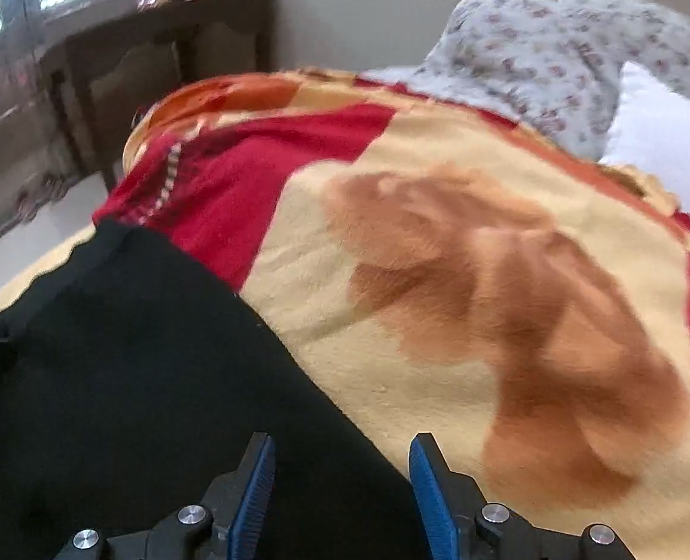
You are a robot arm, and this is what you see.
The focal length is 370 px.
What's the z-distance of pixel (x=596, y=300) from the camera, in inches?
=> 5.0 in
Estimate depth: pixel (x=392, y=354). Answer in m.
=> 0.139 m
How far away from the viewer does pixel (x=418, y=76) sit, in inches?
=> 27.5 in
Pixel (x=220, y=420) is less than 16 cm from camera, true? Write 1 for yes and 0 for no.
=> 1
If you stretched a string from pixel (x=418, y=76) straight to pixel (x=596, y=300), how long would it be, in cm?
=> 72.9 cm
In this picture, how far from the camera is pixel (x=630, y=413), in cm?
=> 9.2 cm
